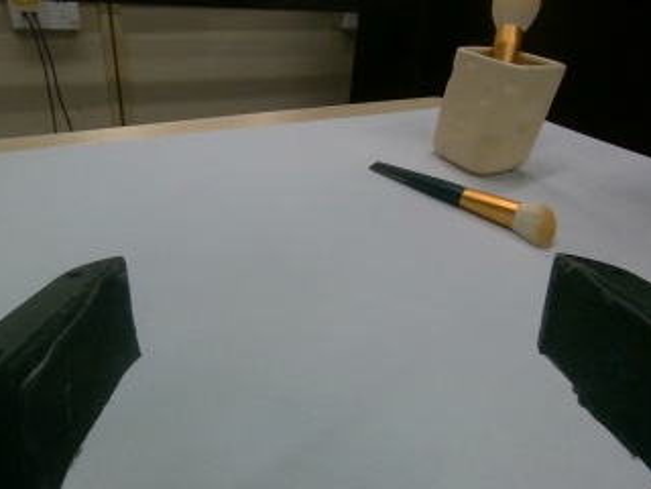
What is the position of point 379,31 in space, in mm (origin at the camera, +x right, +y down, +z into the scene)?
(165, -661, 1380)

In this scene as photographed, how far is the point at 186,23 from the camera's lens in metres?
1.376

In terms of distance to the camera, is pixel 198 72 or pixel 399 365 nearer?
pixel 399 365

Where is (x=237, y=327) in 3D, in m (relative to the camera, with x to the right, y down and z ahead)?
(-0.048, 0.045, 0.237)

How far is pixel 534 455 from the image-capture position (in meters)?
0.199

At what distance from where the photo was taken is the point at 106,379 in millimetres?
78

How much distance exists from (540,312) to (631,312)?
9.08 inches

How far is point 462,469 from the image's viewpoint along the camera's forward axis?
0.617 feet

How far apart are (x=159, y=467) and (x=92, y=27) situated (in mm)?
1404

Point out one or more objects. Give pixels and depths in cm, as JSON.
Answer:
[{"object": "makeup brush", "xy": [470, 202], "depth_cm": 38.1}, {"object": "cream square cup", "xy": [497, 111], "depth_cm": 41.6}]

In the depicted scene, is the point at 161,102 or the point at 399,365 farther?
the point at 161,102

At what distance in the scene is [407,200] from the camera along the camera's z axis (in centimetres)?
39.0

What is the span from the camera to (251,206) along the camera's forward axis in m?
0.345

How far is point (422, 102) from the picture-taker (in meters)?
0.715

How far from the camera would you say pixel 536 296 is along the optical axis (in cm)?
30.1

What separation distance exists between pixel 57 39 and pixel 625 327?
1481 mm

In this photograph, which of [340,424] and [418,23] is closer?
[340,424]

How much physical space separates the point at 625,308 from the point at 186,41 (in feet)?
5.164
